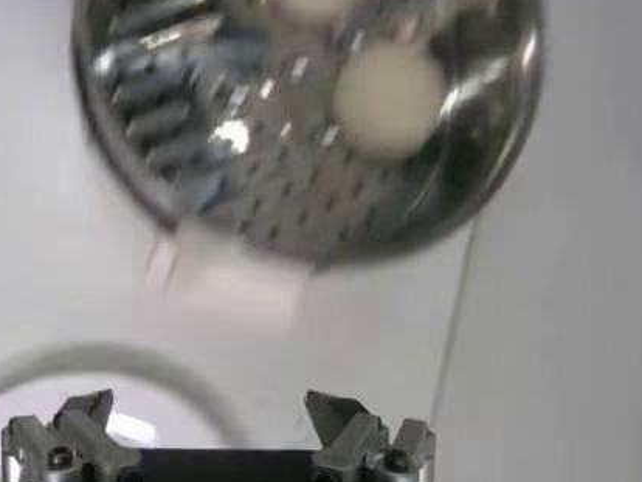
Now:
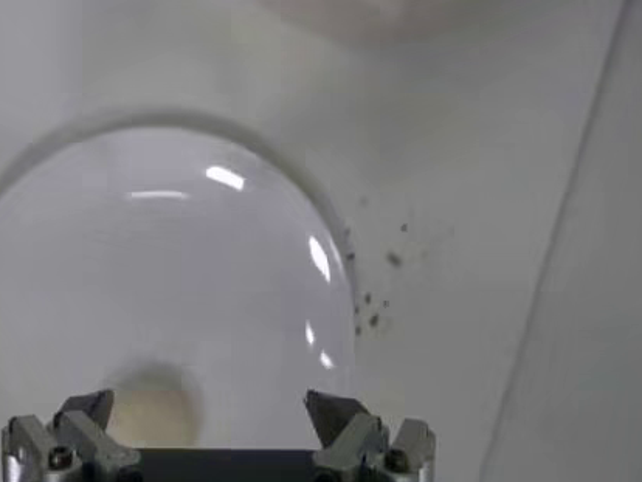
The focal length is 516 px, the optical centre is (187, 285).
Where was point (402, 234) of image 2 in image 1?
[299, 427]
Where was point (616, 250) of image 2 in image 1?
[483, 433]
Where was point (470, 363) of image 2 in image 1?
out of view
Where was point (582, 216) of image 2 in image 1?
[458, 395]
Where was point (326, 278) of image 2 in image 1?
hidden
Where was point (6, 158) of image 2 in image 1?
out of view
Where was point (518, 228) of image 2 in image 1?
[404, 409]
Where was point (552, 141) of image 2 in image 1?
[427, 331]
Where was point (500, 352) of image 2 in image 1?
out of view
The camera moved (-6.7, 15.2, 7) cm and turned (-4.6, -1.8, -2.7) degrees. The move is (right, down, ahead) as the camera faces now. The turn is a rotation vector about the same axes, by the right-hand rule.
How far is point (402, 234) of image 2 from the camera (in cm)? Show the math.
Same point in image 1: (299, 427)
Lens distortion: small
With the camera's turn undone = (299, 427) rotated by (4.6, 1.8, 2.7) degrees = (308, 390)
Disparity in y = 390 − 234 = 156 px
Pixels from centre = 390 − 285 = 105 px
Depth = (focal length × move down − pixels from centre × move ahead) / disparity = (516 × 15.2 − 105 × 7) / 156 = (7843.2 − 735) / 156 = 7108.2 / 156 = 45.6 cm
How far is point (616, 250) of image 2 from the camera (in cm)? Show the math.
Same point in image 1: (483, 433)
Lens distortion: small
With the camera's turn undone = (483, 433) rotated by (4.6, 1.8, 2.7) degrees = (492, 405)
Disparity in y = 405 − 250 = 155 px
Pixels from centre = 405 − 285 = 120 px
Depth = (focal length × move down − pixels from centre × move ahead) / disparity = (516 × 15.2 − 120 × 7) / 155 = (7843.2 − 840) / 155 = 7003.2 / 155 = 45.2 cm
